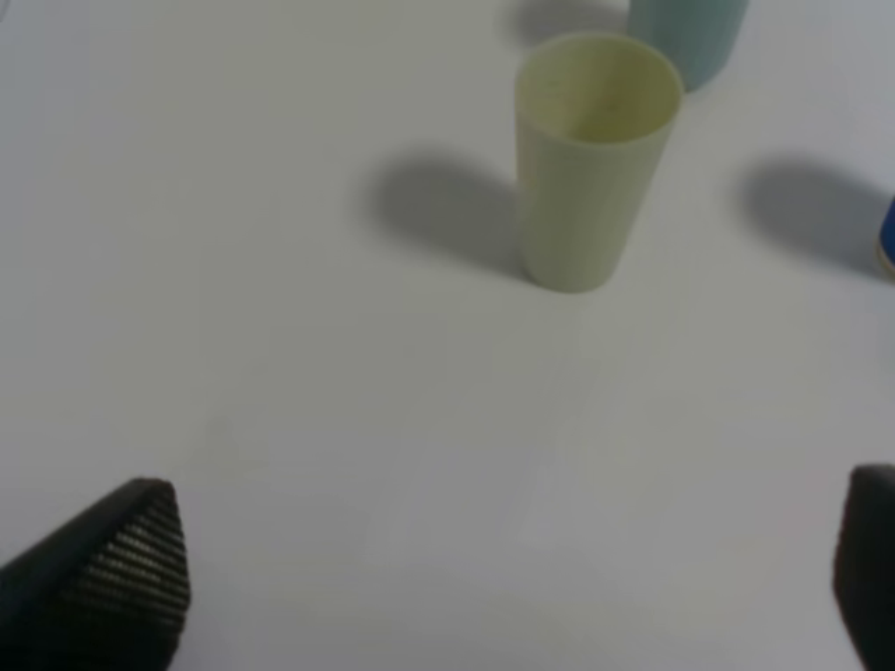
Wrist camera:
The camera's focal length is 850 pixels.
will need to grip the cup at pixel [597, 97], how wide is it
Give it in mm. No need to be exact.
Roughly 52 millimeters.
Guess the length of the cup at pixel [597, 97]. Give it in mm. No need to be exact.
I'd say 106 millimeters.
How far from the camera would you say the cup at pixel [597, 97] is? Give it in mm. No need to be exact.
Its depth is about 329 millimeters.
